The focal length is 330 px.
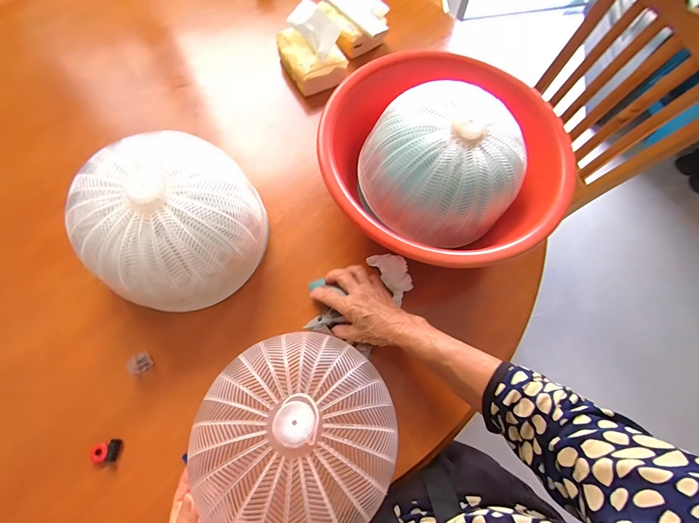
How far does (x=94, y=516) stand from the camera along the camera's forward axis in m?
0.408

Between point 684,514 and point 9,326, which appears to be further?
point 9,326

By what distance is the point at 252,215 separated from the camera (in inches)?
18.60

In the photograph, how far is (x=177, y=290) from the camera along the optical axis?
0.423 meters

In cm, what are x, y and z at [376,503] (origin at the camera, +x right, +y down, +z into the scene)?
(2.7, 24.7, 33.6)

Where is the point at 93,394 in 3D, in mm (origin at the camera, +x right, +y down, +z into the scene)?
(-351, 182, 452)

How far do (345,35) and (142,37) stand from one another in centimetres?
48.8

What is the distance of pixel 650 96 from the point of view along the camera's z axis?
2.379ft

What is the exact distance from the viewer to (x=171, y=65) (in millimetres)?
755

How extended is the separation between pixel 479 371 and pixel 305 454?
200 mm

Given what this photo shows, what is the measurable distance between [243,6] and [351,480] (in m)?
0.991

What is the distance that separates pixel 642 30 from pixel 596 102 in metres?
0.154

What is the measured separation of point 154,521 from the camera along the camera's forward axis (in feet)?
1.375

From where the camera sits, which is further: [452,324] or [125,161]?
[452,324]

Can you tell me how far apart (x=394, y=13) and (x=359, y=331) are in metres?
0.790

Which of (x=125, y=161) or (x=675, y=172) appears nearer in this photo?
(x=125, y=161)

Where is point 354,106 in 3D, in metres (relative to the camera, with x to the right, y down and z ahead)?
(0.008, -0.242, 0.513)

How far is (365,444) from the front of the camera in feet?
1.096

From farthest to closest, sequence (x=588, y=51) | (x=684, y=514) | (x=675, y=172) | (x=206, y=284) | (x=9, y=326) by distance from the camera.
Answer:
(x=675, y=172) > (x=588, y=51) > (x=9, y=326) > (x=206, y=284) > (x=684, y=514)

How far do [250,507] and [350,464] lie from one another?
0.318 feet

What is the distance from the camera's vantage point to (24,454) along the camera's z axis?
42.2cm

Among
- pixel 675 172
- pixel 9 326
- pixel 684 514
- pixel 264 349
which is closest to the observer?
pixel 684 514

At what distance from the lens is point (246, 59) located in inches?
31.44
